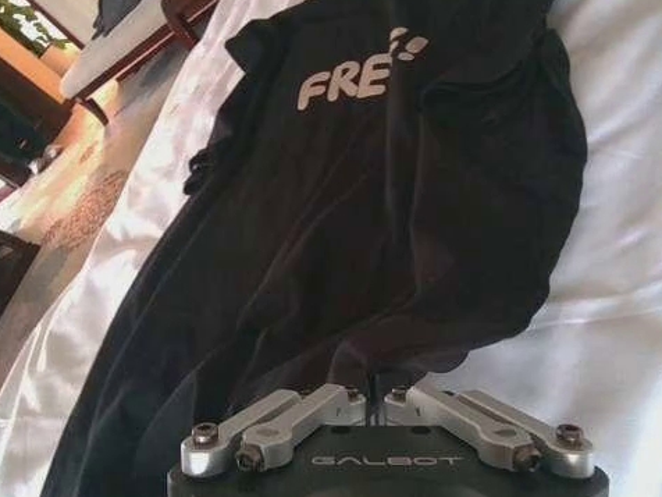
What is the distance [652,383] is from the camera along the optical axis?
0.793ft

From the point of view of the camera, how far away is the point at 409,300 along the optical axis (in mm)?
321

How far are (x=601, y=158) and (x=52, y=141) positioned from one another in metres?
5.09

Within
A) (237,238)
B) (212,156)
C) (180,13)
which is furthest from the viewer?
(180,13)

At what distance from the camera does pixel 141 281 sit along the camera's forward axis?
0.54m

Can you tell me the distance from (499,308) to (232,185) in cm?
34.2

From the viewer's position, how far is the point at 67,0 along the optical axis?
12.799ft

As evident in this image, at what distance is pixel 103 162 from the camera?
3.31 meters

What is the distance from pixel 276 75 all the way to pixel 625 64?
395 millimetres

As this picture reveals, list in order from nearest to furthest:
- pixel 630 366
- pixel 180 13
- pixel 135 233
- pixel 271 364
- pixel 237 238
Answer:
pixel 630 366
pixel 271 364
pixel 237 238
pixel 135 233
pixel 180 13

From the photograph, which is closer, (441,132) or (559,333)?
(559,333)

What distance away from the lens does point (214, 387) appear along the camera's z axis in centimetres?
37.8

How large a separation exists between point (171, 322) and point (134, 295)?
0.267ft

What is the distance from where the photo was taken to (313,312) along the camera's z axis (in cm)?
35.9

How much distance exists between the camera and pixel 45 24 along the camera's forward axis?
196.01 inches

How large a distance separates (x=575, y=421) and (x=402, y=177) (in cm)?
20.2

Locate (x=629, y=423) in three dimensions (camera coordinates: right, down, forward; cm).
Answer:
(13.3, 7.9, 23.9)

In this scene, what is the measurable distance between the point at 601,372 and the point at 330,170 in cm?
28.7

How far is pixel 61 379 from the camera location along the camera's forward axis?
1.913 ft

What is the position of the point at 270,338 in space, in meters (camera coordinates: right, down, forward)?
(-0.040, 0.061, 0.364)

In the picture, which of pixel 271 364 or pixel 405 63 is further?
pixel 405 63

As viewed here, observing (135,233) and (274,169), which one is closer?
(274,169)

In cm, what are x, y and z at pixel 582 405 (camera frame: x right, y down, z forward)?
(11.9, 7.5, 25.5)
